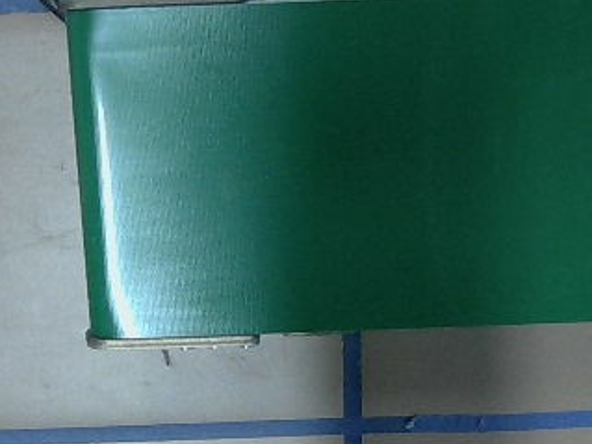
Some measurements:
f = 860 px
[INFO] Distance (the surface at (8, 162), the surface at (108, 195)): 3.9 inches
[INFO] the surface at (108, 195) distance from lens: 15.0 inches
[INFO] depth to the surface at (518, 275): 15.6 inches
